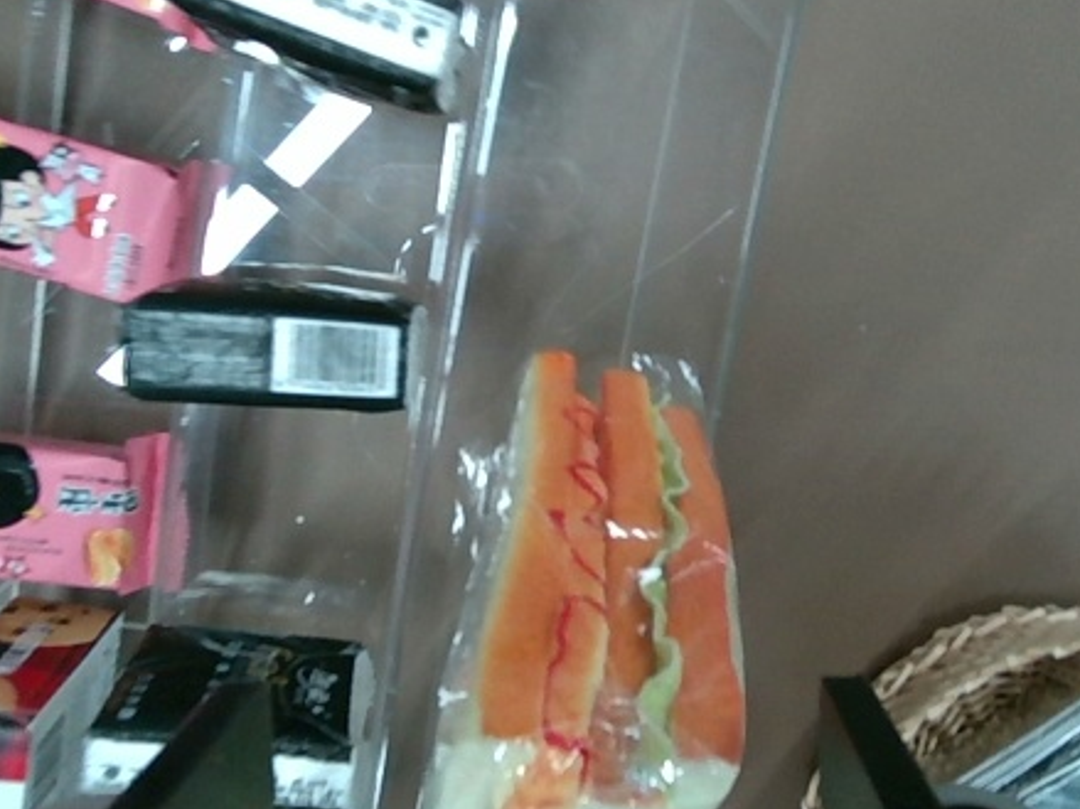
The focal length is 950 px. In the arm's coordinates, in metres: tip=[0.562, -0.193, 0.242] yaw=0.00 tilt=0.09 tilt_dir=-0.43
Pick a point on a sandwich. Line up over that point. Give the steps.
Sandwich: at (599, 620)
Spot straight below the gripper: (552, 654)
Offset right in the image ≈ 0.008 m
Offset up in the image ≈ 0.001 m
Image right, in the arm's axes = (cos(yaw), sin(yaw)) = (cos(0.00), sin(0.00)) = (1.000, 0.000)
Image up, in the arm's axes = (-sin(yaw), cos(yaw)) = (0.000, 1.000)
Move = offset right × image right + offset up × image up = 0.008 × (1.000, 0.000) + 0.001 × (0.000, 1.000) = (0.008, 0.001) m
New position = tip + move = (0.562, -0.193) + (0.008, 0.001) = (0.570, -0.192) m
Length of the move = √(0.008² + 0.001²) = 0.008 m
Lined up to begin with (within 0.02 m)? 0.008 < 0.02, so yes
